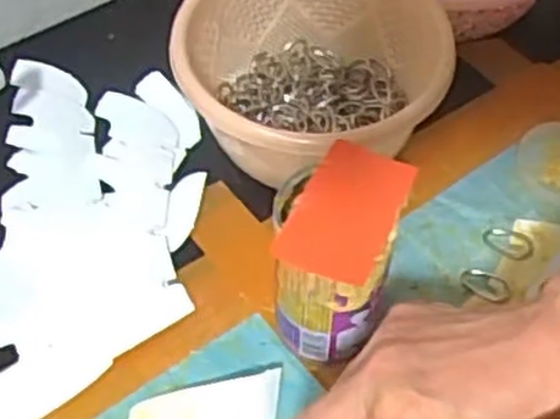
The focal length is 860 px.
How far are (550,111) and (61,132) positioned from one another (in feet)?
1.179

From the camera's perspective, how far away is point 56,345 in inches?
20.83

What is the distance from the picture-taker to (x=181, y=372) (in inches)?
20.53

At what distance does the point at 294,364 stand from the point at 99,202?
168 mm

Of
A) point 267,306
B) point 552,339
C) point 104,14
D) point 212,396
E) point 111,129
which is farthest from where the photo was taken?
point 104,14

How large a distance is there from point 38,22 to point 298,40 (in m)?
0.198

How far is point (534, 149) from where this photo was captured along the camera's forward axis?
611 mm

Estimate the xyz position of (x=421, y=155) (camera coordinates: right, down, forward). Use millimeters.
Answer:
(103, -39, 619)

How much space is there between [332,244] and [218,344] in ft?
0.439

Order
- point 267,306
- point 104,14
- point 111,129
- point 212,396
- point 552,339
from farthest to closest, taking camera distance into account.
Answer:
point 104,14 > point 111,129 > point 267,306 > point 212,396 > point 552,339

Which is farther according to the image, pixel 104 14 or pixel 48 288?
pixel 104 14

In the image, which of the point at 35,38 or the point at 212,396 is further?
the point at 35,38

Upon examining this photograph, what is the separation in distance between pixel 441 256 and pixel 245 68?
7.75 inches

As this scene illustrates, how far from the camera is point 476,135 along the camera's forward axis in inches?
24.70

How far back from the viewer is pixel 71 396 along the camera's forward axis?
0.514m

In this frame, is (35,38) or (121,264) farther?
(35,38)

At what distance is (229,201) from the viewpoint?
0.589m

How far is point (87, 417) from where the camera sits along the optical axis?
50.9 centimetres

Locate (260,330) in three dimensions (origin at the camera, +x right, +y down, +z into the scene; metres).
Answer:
(-0.011, 0.074, 0.537)

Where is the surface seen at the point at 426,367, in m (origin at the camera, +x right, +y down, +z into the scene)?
(0.061, 0.065, 0.358)

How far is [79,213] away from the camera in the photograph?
0.573 metres

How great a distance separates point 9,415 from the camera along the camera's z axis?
50.5cm

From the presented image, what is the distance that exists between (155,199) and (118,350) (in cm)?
10.4
